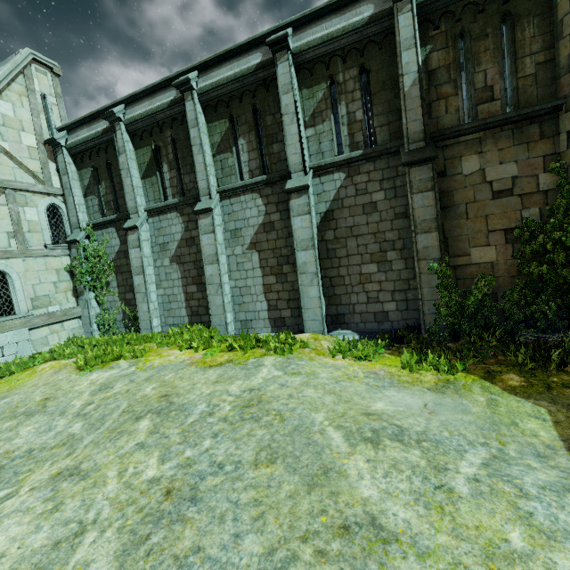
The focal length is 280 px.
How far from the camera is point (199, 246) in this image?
11.5m

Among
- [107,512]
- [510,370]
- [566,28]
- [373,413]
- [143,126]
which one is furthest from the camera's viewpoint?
[143,126]

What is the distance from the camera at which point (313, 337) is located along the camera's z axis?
8922 millimetres

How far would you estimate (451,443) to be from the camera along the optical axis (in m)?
3.79

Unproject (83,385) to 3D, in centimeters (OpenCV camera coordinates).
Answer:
(-560, 278, 791)

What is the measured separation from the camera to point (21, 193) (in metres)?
12.0

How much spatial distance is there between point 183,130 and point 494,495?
13.1 metres

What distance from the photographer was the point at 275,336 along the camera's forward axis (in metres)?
8.83

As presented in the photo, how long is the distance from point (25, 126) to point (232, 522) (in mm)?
17110

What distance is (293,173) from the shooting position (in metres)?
9.52

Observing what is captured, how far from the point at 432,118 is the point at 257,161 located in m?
5.66

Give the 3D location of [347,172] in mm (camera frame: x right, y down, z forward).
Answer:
(2036, -3654, 9242)

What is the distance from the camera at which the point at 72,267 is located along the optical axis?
1312cm

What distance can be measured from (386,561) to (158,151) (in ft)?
44.6

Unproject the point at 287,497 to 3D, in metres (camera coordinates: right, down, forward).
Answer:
(0.02, 2.30, 3.09)

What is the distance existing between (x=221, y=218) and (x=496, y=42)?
961 cm

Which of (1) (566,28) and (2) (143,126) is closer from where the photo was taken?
(1) (566,28)

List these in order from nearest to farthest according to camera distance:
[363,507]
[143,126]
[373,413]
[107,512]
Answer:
[363,507] < [107,512] < [373,413] < [143,126]

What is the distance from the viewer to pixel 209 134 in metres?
10.8

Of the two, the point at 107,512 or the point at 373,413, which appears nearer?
the point at 107,512

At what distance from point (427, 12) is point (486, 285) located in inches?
303

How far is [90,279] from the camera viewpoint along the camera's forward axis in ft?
44.4
